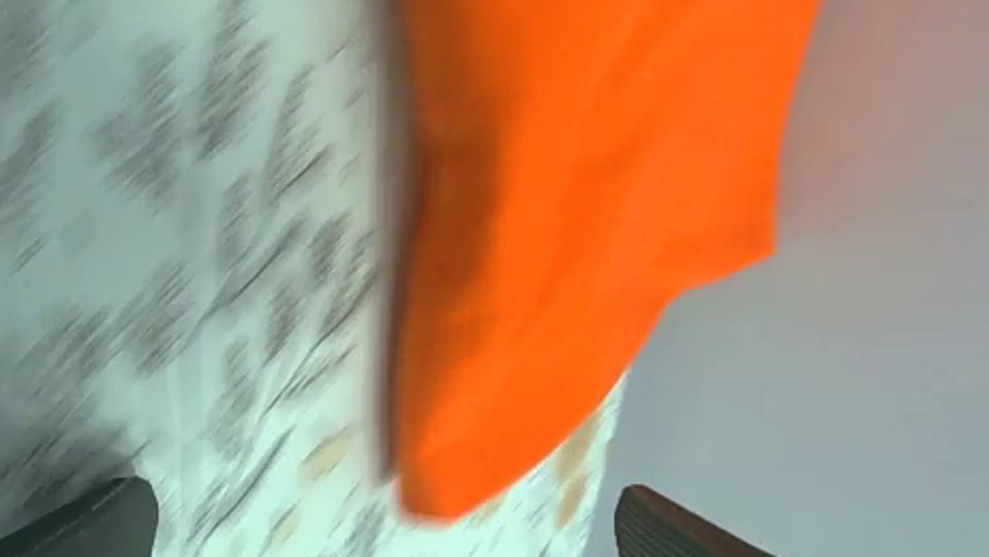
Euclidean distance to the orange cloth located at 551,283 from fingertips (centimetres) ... 8.5
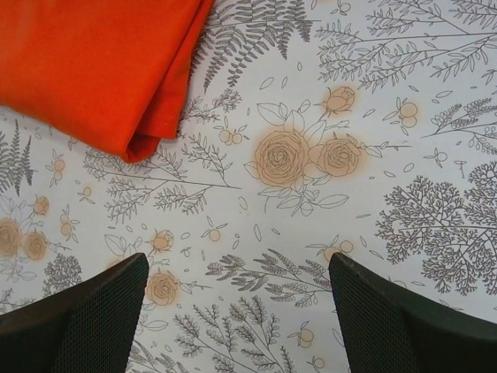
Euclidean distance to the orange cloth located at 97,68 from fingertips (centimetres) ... 20.7
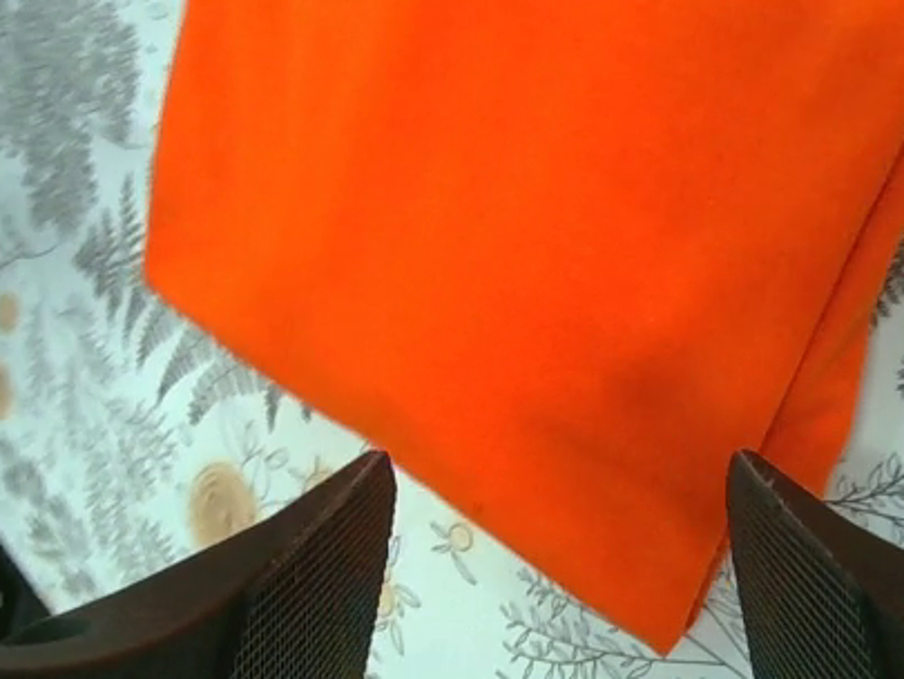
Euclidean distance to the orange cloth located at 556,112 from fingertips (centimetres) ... 8.5
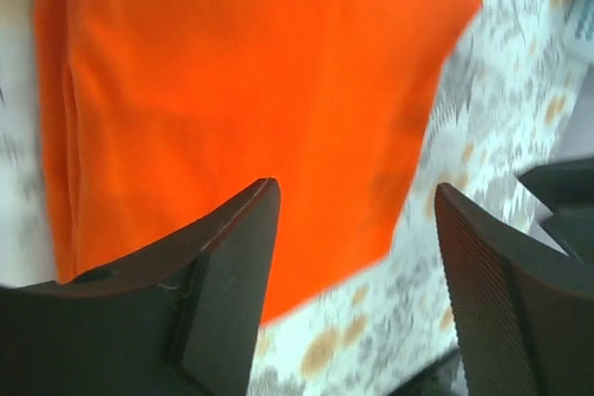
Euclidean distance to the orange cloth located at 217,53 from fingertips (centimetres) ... 7.6
